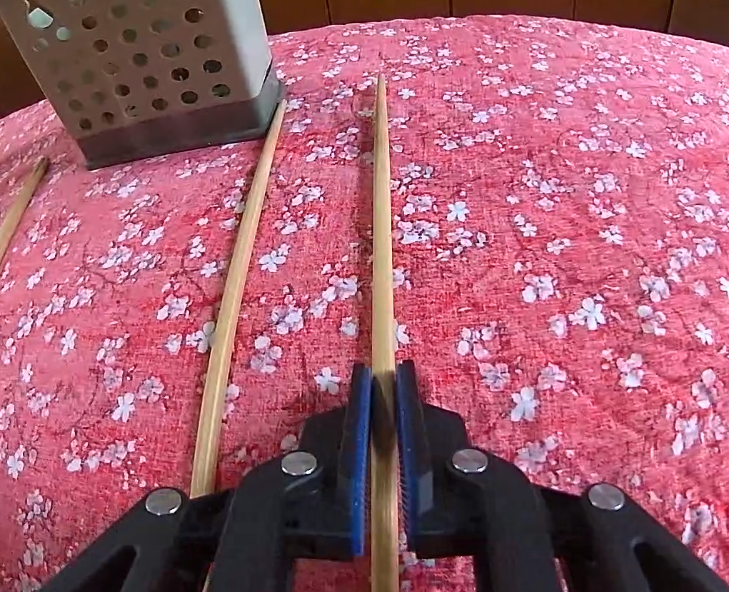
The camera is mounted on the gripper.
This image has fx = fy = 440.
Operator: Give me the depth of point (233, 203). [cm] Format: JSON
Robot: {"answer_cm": 19.1}
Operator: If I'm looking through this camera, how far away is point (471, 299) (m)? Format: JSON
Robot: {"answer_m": 0.149}
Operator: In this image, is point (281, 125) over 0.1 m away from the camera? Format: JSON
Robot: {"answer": true}
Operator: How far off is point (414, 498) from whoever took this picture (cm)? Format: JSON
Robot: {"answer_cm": 7.7}
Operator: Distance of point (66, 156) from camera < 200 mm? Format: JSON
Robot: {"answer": false}
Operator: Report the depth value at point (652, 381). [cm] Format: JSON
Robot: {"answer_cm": 12.0}
